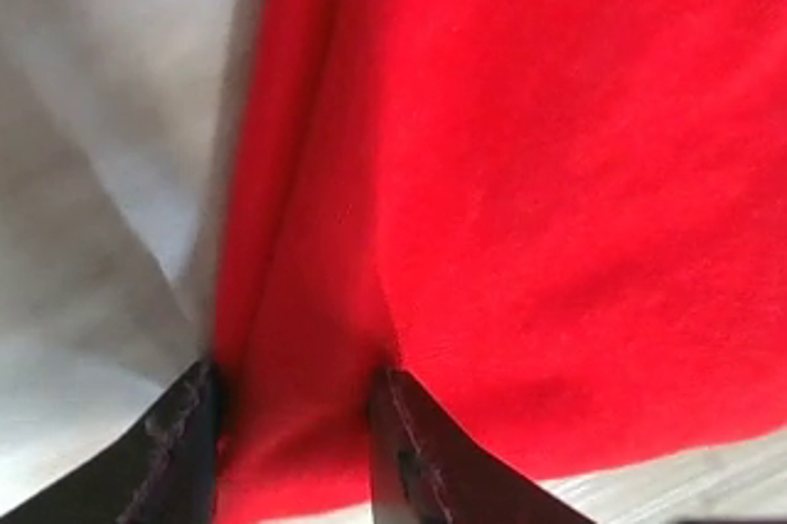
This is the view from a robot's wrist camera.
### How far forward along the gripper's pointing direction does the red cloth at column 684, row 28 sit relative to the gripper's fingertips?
about 2.7 centimeters

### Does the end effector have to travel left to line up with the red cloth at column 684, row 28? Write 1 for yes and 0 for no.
0

